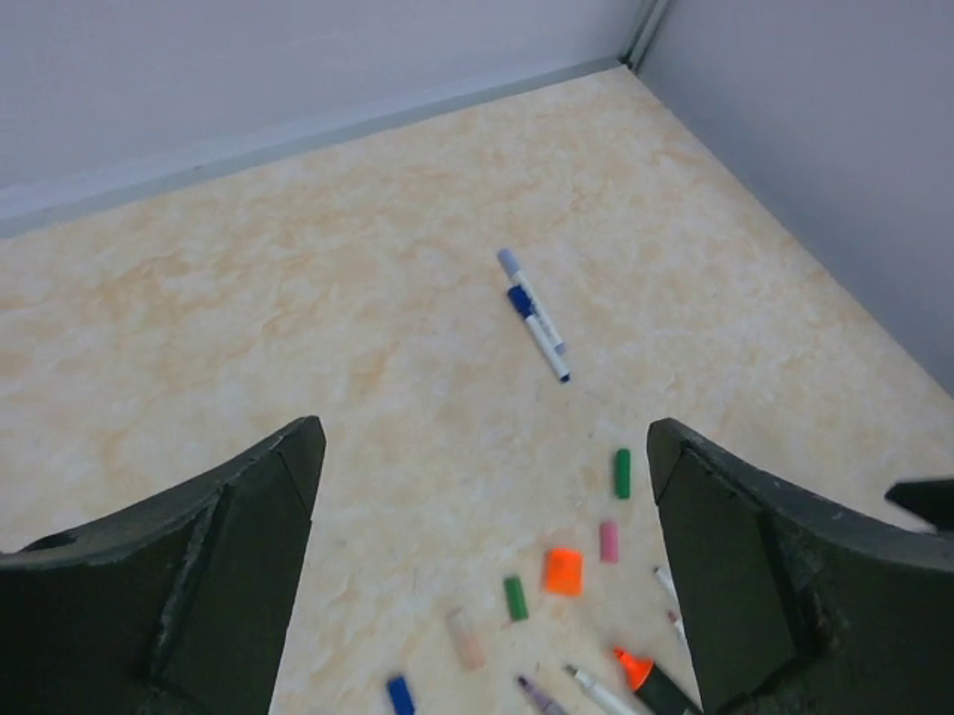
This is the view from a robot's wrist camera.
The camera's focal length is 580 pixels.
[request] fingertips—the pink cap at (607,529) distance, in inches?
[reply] 14.0 in.
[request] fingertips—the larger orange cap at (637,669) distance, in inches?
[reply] 13.9 in.
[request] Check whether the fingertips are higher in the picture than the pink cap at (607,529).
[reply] Yes.
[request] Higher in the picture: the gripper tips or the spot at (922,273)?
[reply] The spot at (922,273).
